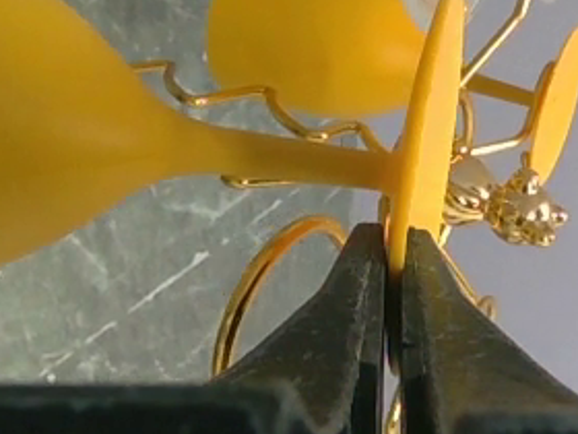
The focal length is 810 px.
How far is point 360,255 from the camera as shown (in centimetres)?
13.5

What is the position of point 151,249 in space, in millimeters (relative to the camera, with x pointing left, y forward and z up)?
(103, 646, -23)

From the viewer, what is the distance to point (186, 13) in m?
0.595

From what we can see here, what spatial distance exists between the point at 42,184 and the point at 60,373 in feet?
1.499

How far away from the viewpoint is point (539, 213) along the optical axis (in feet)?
0.813

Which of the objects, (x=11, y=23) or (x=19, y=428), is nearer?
(x=19, y=428)

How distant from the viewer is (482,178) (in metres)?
0.258

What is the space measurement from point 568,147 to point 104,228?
45.6 cm

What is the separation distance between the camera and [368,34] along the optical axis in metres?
0.366

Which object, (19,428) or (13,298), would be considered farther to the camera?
(13,298)

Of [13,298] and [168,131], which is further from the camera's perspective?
[13,298]

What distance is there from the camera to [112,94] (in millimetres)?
171

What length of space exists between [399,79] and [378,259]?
0.248 metres

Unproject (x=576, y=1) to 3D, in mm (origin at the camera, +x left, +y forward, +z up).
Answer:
(-270, 718, 202)

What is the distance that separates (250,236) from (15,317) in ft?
0.876

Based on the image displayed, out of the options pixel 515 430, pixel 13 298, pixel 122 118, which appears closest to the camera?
pixel 515 430

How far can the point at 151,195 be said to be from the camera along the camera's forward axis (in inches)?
24.65

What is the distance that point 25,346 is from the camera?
22.04 inches

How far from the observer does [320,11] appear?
1.212 feet

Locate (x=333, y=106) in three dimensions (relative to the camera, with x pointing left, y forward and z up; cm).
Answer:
(-2.2, 38.5, 5.3)

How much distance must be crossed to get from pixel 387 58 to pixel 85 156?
0.736 ft

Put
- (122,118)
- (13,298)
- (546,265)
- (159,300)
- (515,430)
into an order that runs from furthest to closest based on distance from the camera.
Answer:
(546,265), (159,300), (13,298), (122,118), (515,430)

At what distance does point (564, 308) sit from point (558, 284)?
3.0cm
